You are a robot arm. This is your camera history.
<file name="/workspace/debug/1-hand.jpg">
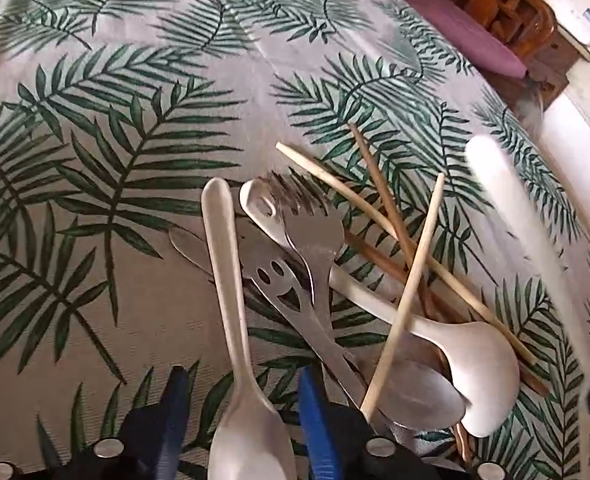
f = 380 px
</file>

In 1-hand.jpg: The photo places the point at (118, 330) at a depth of 5 inches.
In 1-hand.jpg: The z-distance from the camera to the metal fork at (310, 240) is 6 inches.
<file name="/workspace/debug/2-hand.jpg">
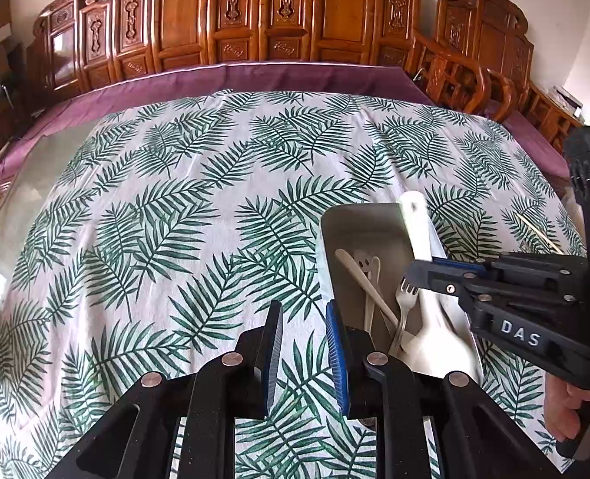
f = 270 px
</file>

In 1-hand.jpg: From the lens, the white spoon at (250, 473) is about 4 inches away.
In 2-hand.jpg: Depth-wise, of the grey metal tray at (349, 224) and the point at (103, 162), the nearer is the grey metal tray at (349, 224).
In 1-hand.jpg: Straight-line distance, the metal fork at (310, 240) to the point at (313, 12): 11 inches.
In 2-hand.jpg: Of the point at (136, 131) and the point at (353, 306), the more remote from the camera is the point at (136, 131).
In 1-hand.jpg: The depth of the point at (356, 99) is 10 inches.
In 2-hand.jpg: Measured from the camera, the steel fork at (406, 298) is 9 inches away.
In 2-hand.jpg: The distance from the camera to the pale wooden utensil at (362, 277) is 10 inches.
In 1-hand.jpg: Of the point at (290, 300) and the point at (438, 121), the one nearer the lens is the point at (290, 300).
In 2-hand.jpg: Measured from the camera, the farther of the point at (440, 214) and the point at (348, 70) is the point at (348, 70).
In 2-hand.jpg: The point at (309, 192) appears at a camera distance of 13 inches.
